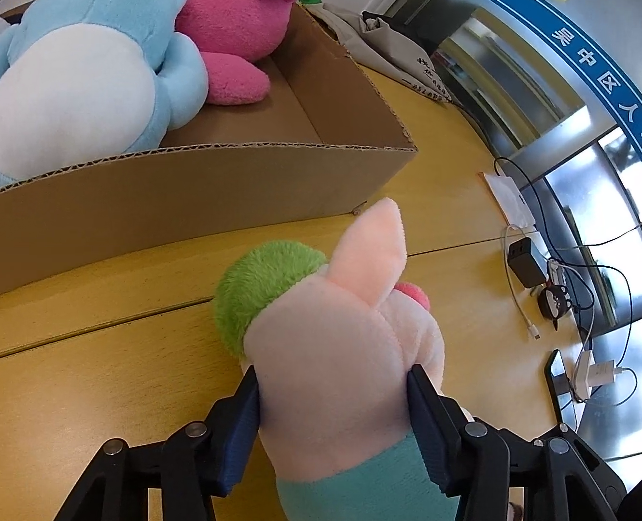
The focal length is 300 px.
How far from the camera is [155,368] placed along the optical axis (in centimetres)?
13.0

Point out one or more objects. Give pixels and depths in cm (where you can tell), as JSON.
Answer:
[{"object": "pink pig plush", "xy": [338, 338], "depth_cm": 10.2}, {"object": "cardboard box", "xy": [183, 187], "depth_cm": 12.0}, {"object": "blue plush", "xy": [72, 82]}, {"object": "magenta plush", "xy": [231, 28]}]

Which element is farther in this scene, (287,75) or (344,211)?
(287,75)

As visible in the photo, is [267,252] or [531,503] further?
[267,252]

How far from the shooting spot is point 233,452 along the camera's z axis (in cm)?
6.8

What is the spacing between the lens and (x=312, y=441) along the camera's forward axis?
0.093m

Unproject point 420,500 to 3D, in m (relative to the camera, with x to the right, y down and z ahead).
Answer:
(0.037, 0.088, 0.079)

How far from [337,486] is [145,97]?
0.634 feet

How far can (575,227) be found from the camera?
493 mm

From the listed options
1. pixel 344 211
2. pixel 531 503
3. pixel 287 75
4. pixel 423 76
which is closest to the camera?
pixel 531 503

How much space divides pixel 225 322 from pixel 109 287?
81 millimetres

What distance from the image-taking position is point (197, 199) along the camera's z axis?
13.4cm

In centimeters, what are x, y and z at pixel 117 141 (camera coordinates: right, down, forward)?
(-9.4, -5.9, 10.7)

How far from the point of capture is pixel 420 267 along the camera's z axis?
264 mm

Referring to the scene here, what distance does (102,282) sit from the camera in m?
0.134

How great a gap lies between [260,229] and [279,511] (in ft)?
0.583

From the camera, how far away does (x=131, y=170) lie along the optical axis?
3.59 inches

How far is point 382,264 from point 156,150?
0.322 ft
